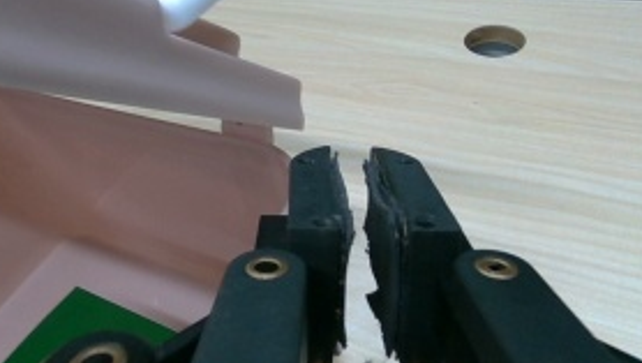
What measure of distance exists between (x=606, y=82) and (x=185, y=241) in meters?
0.319

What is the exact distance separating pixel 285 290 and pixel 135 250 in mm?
279

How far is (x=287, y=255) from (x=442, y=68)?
1.218 feet

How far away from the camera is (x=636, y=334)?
250 mm

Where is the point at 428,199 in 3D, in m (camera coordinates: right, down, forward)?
(0.018, 0.003, 0.084)

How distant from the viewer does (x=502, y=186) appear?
323 millimetres

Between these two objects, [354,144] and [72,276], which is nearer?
[72,276]

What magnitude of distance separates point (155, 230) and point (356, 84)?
204 mm

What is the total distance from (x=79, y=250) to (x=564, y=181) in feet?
1.033

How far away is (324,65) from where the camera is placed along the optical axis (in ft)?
1.444

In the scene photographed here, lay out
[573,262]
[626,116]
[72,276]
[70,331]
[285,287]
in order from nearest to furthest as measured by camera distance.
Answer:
1. [285,287]
2. [70,331]
3. [573,262]
4. [72,276]
5. [626,116]

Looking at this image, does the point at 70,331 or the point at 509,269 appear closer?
the point at 509,269

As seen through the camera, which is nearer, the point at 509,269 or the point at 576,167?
the point at 509,269

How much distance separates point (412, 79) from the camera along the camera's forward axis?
40.8cm

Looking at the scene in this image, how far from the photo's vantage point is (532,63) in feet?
1.312

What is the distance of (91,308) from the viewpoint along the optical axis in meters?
0.206

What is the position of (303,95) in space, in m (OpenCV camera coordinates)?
(-0.015, -0.071, 0.415)

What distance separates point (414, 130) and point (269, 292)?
0.317 meters

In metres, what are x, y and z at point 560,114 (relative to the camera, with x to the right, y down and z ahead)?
(0.169, -0.048, 0.357)

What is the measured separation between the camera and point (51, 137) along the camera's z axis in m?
0.279

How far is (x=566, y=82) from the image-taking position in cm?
37.9

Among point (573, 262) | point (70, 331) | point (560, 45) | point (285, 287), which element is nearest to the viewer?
point (285, 287)

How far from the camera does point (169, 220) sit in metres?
0.287
